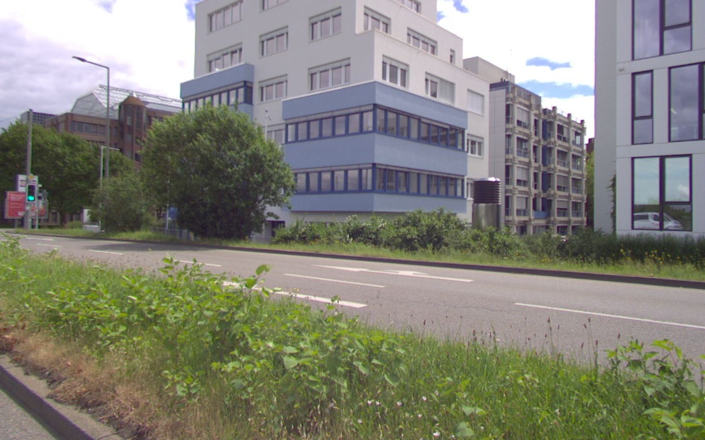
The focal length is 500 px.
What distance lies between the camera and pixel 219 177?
2108cm

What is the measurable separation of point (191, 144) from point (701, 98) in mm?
22016

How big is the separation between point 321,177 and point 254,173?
1284cm

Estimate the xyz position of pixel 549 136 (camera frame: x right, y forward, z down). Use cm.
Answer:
(2740, 6771, -1128)

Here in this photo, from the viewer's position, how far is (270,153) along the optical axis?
73.1 ft

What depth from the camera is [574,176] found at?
7522 cm

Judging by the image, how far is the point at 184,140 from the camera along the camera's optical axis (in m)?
22.4

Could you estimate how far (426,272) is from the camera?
38.9 ft

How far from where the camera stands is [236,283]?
10.3 m

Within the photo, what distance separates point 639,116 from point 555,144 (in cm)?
4962

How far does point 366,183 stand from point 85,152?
2062 inches

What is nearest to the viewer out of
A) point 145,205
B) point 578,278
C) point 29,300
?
point 29,300

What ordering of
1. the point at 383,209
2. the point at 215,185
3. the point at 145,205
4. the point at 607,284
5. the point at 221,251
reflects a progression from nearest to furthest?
the point at 607,284, the point at 221,251, the point at 215,185, the point at 145,205, the point at 383,209

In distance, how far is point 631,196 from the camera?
66.8 ft

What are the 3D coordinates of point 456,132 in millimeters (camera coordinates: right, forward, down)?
(8098, 38050, -6648)

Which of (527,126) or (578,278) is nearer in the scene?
(578,278)

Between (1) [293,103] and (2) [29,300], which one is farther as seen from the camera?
(1) [293,103]

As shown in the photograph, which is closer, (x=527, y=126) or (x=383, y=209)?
(x=383, y=209)

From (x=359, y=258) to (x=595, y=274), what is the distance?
657 cm

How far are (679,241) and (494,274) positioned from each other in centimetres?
1171

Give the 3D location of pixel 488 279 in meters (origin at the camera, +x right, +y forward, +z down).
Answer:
(2.85, 10.36, 1.20)

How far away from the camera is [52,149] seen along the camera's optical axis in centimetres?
6737

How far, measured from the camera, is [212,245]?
2031 cm
